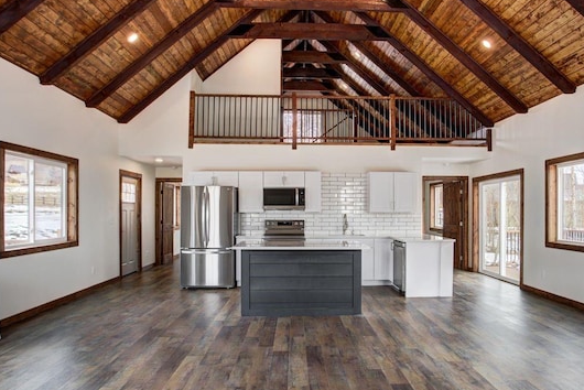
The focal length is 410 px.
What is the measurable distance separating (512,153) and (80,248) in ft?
23.4

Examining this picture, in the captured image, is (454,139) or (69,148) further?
(454,139)

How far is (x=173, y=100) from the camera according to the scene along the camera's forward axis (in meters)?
7.36

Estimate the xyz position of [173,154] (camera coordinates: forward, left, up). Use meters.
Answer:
(7.39, 2.10, 0.71)

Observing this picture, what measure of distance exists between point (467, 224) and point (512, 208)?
1299mm

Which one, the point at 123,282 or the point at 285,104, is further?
the point at 285,104

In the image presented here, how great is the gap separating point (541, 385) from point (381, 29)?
5981mm

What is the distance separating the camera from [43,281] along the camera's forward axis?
5.35 m

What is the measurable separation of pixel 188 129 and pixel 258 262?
3346 millimetres

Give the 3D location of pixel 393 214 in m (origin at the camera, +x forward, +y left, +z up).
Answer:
(7.33, -1.86, -0.35)

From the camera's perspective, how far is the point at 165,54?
6.68 m

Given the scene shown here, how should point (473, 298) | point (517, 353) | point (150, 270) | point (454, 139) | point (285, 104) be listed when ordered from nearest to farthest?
point (517, 353) → point (473, 298) → point (454, 139) → point (150, 270) → point (285, 104)

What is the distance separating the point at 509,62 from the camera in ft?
18.9

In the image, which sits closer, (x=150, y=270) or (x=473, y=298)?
(x=473, y=298)

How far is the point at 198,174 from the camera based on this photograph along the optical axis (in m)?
7.18

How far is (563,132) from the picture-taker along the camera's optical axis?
5556mm

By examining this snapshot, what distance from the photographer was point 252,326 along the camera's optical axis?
455 cm

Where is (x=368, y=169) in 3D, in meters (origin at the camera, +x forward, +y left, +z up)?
(7.35, -1.39, 0.47)

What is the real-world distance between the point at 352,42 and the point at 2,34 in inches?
244

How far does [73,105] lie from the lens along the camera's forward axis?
6033 mm

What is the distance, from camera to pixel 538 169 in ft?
20.1

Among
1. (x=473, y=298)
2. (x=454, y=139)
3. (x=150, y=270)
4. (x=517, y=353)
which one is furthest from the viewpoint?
(x=150, y=270)

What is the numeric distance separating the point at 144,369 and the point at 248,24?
6.04 metres
